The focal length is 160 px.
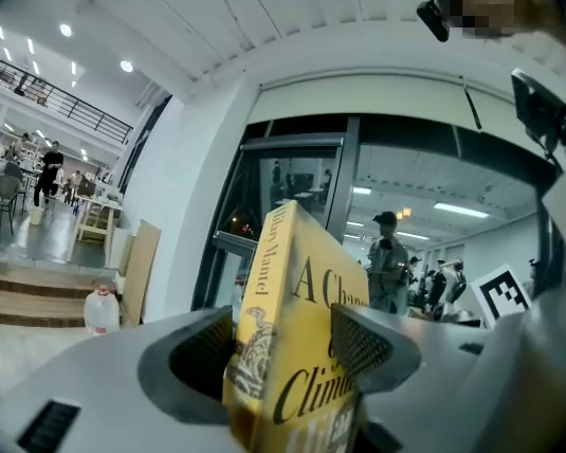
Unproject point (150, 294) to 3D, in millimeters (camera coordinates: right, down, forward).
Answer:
(-1046, 542, 969)

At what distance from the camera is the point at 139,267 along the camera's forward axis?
3.648ft

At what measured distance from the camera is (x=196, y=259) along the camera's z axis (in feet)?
3.457

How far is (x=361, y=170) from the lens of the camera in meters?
2.659

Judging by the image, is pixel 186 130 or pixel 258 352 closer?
pixel 258 352

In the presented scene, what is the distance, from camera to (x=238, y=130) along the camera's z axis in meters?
1.145

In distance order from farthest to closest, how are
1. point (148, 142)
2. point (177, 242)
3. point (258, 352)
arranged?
point (148, 142) → point (177, 242) → point (258, 352)

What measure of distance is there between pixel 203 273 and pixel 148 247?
0.574m

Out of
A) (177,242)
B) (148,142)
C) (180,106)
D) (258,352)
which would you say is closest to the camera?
(258,352)

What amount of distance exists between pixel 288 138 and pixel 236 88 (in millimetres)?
696

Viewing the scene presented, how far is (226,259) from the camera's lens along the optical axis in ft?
4.297

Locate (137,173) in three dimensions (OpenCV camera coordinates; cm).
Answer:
(-222.6, -83.3, 182.7)

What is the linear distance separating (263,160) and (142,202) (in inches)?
57.39

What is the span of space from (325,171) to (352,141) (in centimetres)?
24.1

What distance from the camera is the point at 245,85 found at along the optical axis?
106.9 cm

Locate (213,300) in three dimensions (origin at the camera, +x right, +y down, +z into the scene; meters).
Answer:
(-0.609, 0.646, 1.240)

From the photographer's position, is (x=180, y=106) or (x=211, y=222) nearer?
(x=211, y=222)

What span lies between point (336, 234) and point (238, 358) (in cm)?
72.6

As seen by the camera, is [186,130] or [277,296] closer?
[277,296]

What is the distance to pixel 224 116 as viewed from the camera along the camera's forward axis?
1.007 meters

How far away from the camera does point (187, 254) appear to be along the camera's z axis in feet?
3.248

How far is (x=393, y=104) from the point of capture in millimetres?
696

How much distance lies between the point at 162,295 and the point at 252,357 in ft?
3.988
